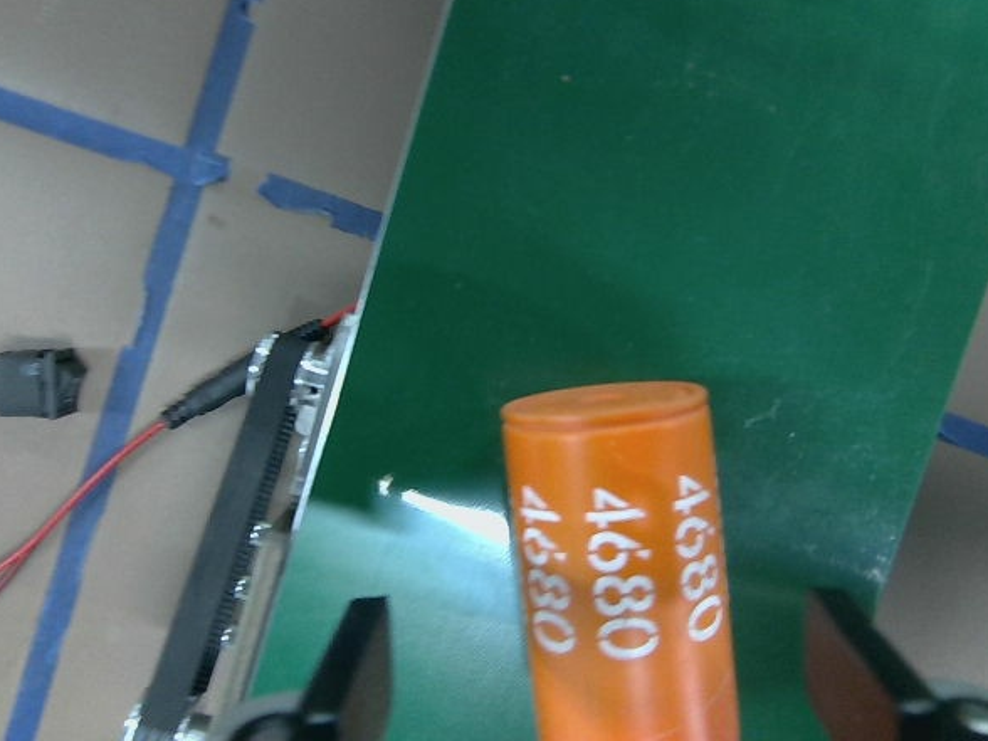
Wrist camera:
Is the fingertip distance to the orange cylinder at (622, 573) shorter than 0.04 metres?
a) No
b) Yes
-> b
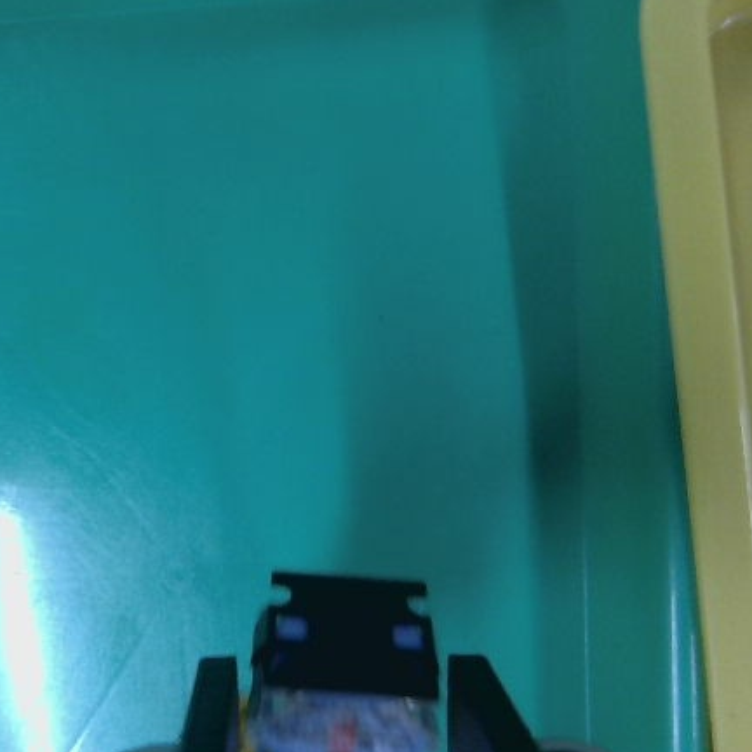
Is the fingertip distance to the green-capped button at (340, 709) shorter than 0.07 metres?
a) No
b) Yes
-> b
